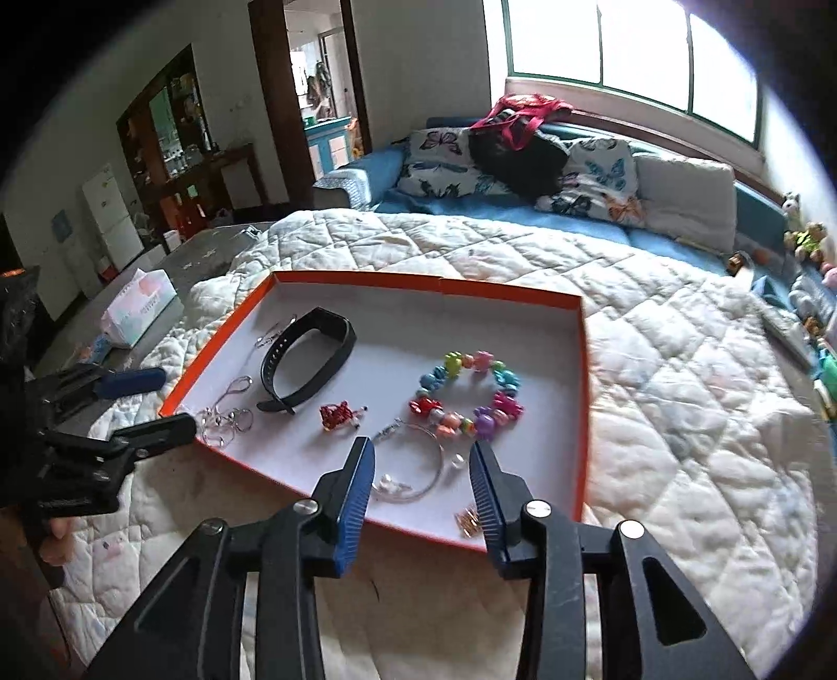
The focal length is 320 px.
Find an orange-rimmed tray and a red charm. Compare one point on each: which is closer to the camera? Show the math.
Orange-rimmed tray: at (408, 319), depth ≈ 22.8 cm
Red charm: at (335, 414), depth ≈ 17.3 cm
Compare the depths: 17.3 < 22.8
Closer to the camera: red charm
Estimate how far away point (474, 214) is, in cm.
101.9
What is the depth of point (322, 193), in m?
1.00
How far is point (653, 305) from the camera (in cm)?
21.9
